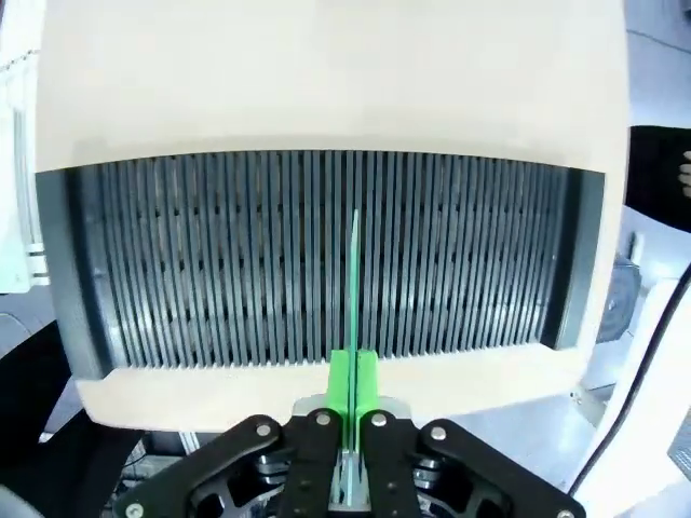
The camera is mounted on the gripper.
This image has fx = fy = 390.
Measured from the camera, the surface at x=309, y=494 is 7.5 cm away.
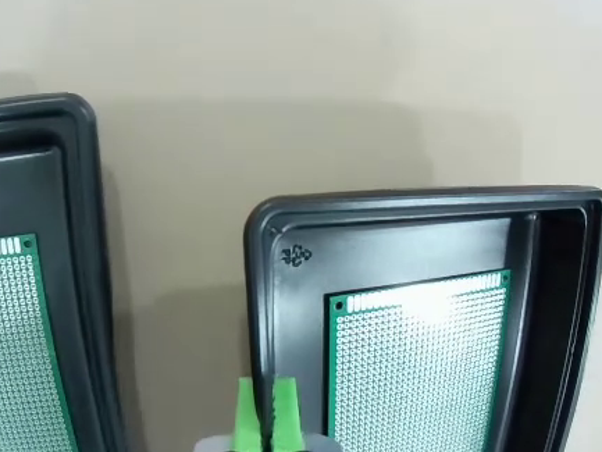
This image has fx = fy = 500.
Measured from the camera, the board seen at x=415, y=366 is 16.6 cm away.
